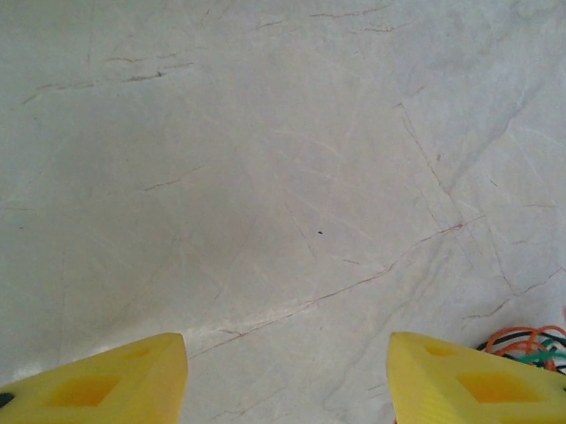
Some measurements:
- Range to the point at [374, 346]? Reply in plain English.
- Relative to the camera, the point at [374, 346] sits at a depth of 14.4 cm.
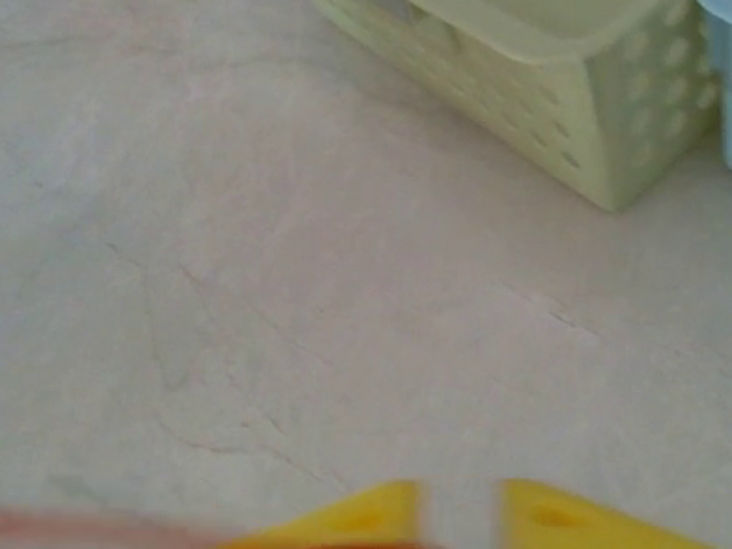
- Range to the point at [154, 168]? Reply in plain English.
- Relative to the camera, the point at [154, 168] sits at a depth of 33.9 cm.
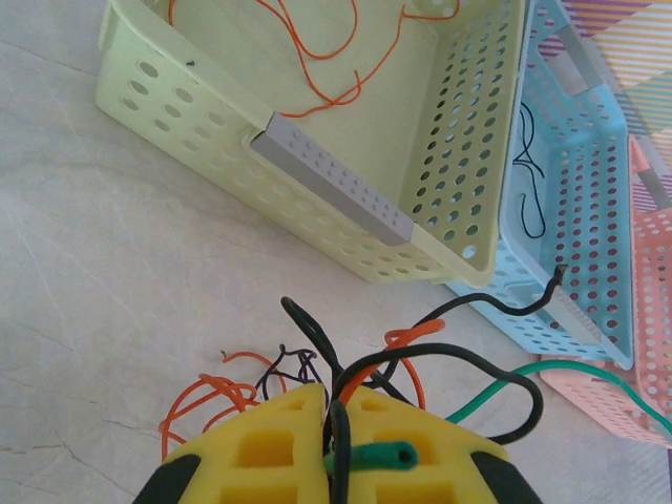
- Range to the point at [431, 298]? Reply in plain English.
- Relative to the camera, the point at [431, 298] sits at a depth of 31.4 cm.
